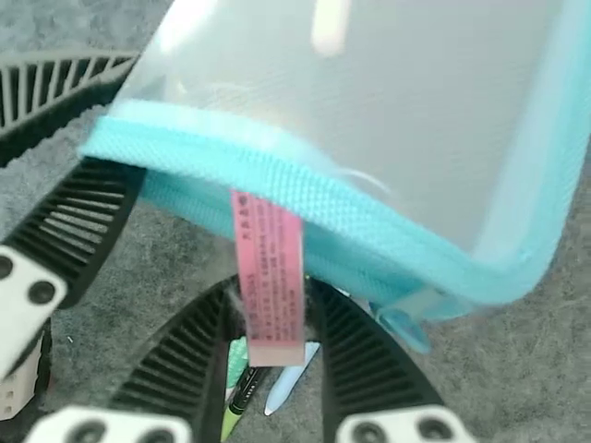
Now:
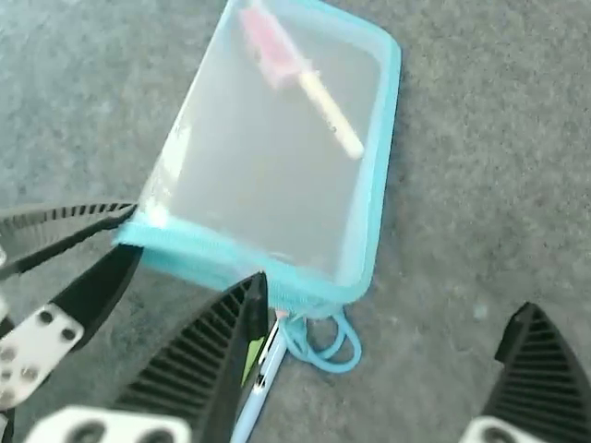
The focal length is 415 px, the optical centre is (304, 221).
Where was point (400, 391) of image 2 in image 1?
[476, 333]
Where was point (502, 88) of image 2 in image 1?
out of view
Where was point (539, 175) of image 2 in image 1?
out of view
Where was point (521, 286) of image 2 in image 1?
out of view
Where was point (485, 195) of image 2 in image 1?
out of view
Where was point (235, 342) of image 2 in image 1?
on the gripper
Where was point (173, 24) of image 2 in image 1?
out of view
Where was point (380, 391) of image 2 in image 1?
[454, 331]
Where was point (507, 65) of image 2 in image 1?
out of view
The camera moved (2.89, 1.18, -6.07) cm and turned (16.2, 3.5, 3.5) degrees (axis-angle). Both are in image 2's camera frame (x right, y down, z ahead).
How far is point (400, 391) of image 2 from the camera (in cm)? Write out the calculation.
Same point in image 1: (476, 333)
Lens distortion: small
Without the rotation = (476, 333) rotated by (-16.2, -3.5, -3.5) degrees = (477, 457)
Parallax in x = 477 - 400 = 77 px
Pixels from centre = 477 - 304 = 173 px
Depth = (focal length * move right - pixels from centre * move ahead) / parallax = (415 * 2.89 - 173 * (-6.07)) / 77 = (1199.35 - (-1050.11)) / 77 = 2249.46 / 77 = 29.2 cm
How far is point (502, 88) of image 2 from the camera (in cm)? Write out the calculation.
Same point in image 1: out of view, so can't triangulate
Depth by eye ~ 31.1 cm
